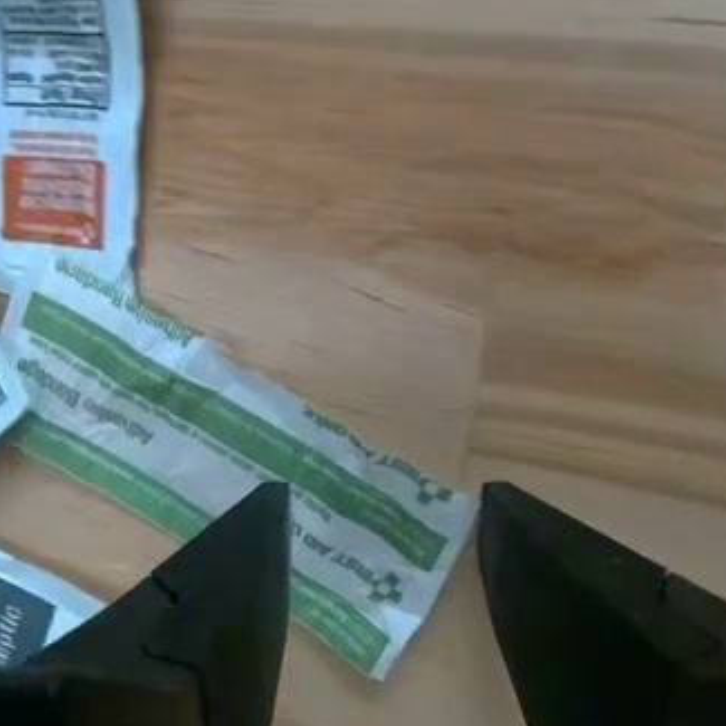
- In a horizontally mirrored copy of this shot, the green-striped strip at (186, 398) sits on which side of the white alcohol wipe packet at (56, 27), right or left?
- Left.
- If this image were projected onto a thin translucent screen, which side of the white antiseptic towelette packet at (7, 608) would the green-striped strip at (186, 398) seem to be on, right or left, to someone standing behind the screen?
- Left.
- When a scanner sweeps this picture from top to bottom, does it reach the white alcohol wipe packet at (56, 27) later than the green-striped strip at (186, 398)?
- No.
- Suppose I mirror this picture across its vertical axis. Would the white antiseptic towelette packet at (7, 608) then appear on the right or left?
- Right.
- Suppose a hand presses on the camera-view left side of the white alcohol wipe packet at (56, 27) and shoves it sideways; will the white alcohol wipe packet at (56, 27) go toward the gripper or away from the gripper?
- Toward the gripper.
